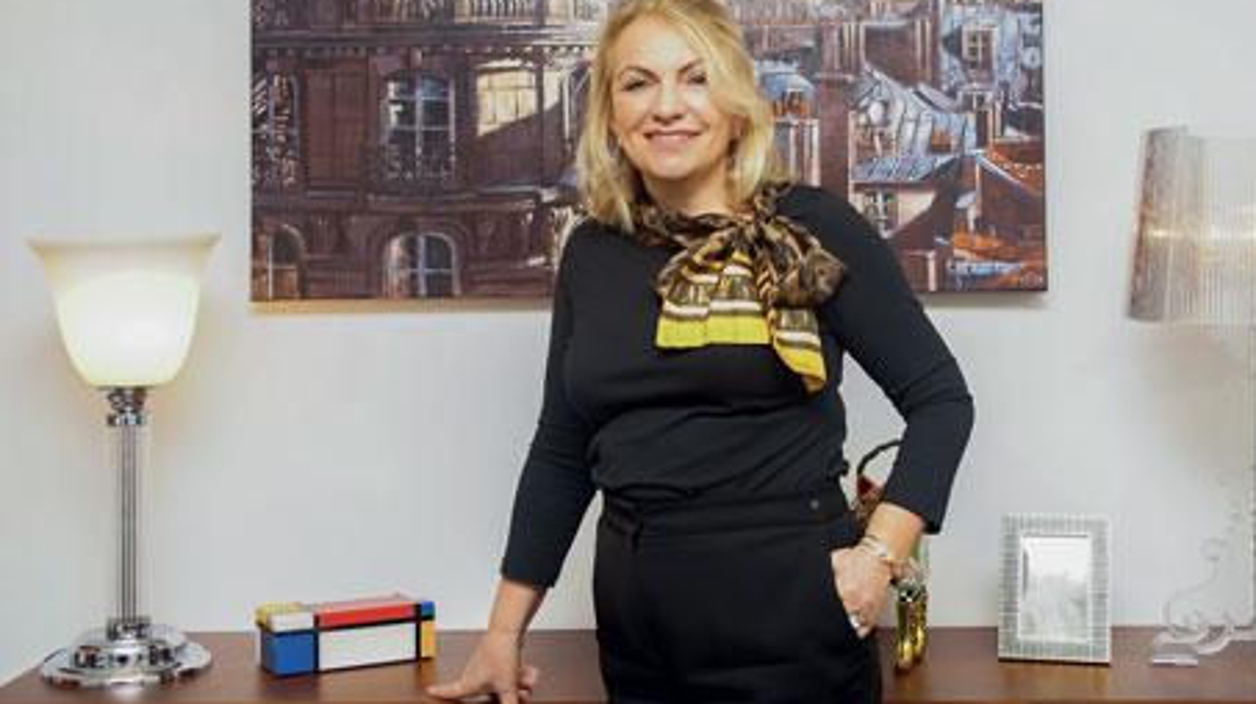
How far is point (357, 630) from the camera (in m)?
2.260
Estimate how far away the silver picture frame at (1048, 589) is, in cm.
226.6
